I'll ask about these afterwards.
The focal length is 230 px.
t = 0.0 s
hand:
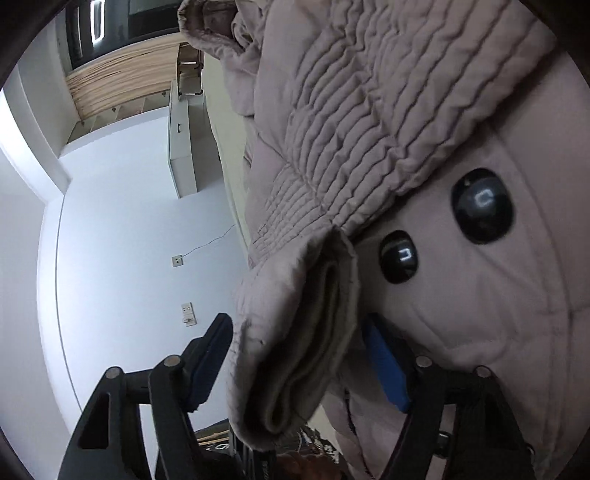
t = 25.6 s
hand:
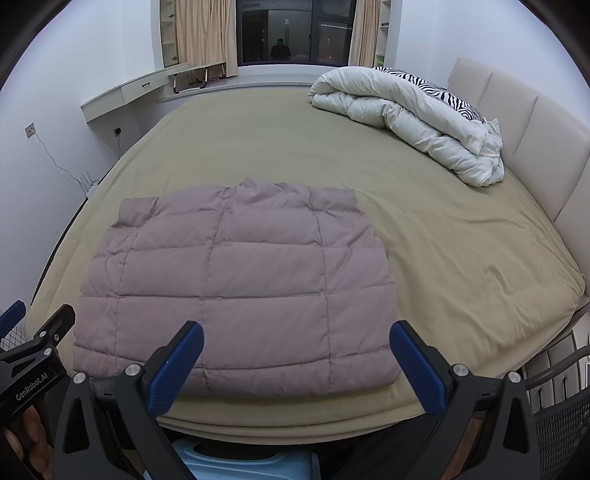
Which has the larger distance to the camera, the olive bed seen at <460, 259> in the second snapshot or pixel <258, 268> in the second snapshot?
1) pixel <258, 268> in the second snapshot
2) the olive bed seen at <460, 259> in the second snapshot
2)
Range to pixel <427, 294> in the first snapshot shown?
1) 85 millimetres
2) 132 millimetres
1)
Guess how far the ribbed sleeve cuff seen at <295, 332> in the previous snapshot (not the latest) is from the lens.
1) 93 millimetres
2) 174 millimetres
1)
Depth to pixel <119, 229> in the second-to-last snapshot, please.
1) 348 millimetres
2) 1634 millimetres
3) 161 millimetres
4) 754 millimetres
2)
